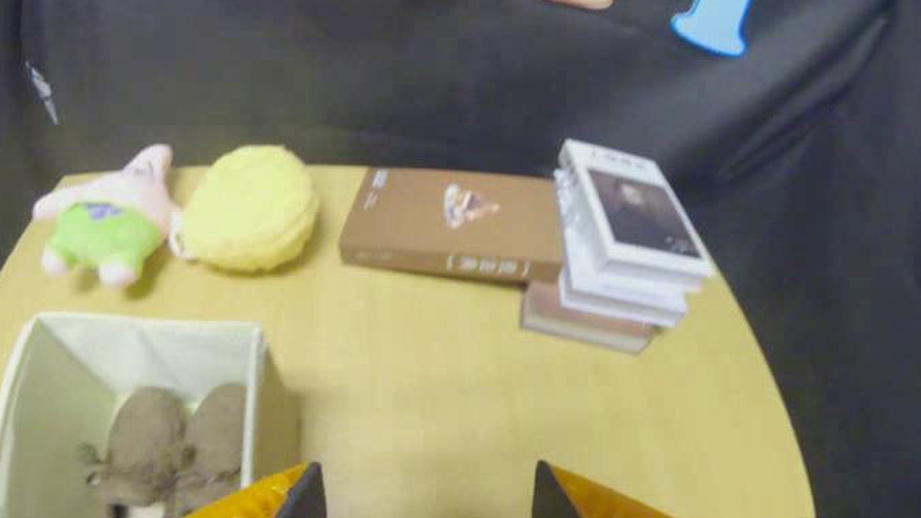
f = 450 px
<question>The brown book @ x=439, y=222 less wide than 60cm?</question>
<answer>Yes.</answer>
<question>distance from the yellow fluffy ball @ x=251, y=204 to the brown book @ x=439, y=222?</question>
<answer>About 224mm.</answer>
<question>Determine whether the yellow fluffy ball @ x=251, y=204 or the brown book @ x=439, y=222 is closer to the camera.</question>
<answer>The yellow fluffy ball.</answer>
